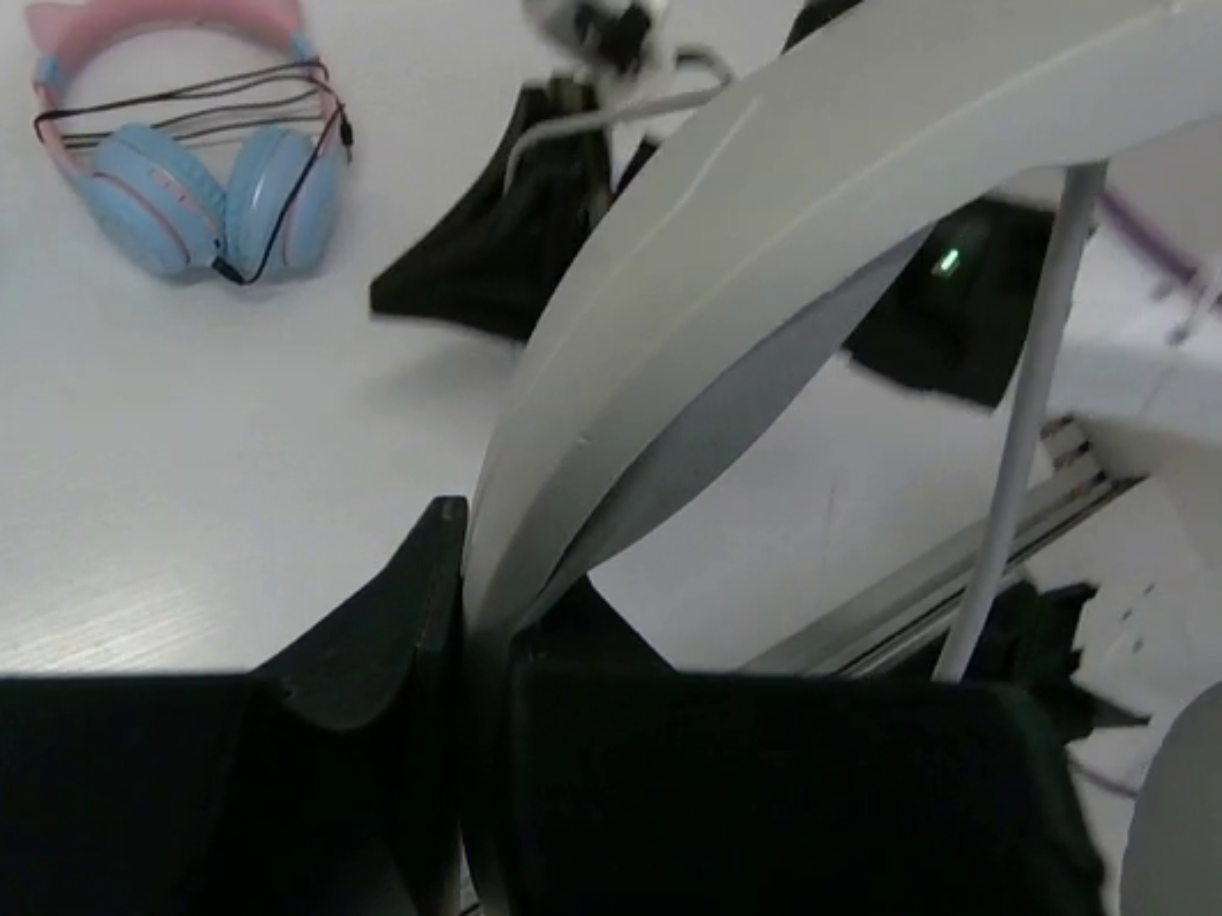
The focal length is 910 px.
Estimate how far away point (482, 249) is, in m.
0.361
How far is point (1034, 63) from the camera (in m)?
0.062
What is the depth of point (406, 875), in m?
0.063
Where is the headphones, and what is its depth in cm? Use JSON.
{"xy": [155, 196], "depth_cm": 49.2}
